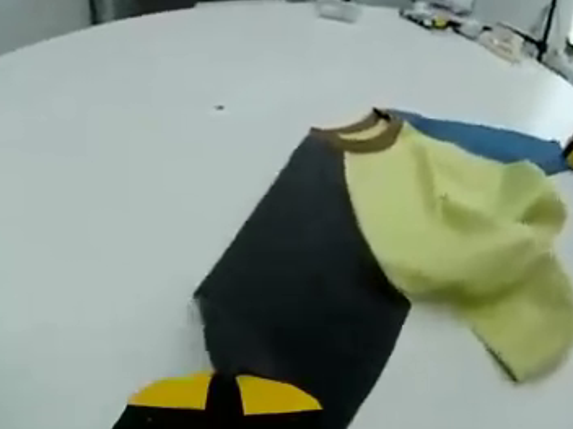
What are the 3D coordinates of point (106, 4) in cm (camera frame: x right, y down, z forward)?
(-96.2, -122.2, 150.1)

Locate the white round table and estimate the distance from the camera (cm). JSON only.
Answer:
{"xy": [59, 238], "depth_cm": 23.4}

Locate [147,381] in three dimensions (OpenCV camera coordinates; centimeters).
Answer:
(-7.9, 9.9, 17.5)

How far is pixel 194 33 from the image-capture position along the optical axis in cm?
63.2

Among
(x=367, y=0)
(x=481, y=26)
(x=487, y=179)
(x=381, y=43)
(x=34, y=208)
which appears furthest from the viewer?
(x=367, y=0)

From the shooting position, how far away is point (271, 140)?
0.365 m

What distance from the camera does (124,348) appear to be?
186 mm

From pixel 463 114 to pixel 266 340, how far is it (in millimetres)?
518

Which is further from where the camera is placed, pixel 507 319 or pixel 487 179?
pixel 487 179

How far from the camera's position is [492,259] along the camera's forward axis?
23.2 centimetres

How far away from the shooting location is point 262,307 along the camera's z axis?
0.201 metres

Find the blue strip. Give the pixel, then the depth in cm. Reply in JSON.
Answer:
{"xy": [497, 138], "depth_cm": 47.7}

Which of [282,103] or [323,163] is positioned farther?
[282,103]

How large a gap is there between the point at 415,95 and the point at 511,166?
0.223 metres

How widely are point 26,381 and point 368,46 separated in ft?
2.690

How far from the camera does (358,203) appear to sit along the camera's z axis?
1.002 feet

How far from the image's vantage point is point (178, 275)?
23.1cm

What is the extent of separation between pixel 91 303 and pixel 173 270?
0.063m

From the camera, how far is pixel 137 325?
0.652 feet

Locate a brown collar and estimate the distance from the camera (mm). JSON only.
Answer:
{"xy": [358, 130], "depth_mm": 395}

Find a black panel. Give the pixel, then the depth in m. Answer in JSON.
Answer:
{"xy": [301, 270], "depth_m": 0.230}
